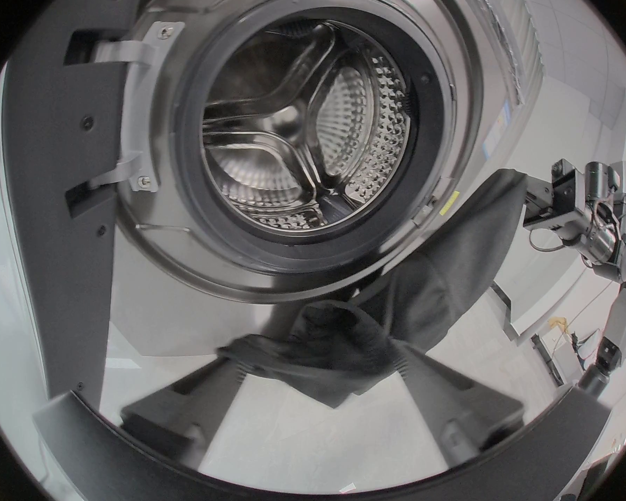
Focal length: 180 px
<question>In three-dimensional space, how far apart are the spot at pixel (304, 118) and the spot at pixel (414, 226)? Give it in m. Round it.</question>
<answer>About 0.33 meters</answer>
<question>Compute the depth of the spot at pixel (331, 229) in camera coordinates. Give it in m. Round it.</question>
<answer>About 0.32 meters</answer>
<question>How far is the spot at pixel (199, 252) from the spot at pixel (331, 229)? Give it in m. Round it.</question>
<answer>About 0.21 meters</answer>
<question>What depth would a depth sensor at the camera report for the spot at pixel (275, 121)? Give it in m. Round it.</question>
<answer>About 0.34 meters</answer>
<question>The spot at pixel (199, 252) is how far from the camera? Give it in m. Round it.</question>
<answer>About 0.18 meters</answer>
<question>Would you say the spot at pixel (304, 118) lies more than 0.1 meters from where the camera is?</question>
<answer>Yep</answer>
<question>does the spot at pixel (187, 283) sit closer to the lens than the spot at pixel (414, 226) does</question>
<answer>Yep</answer>
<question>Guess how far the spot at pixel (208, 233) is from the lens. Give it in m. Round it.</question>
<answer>About 0.17 meters</answer>
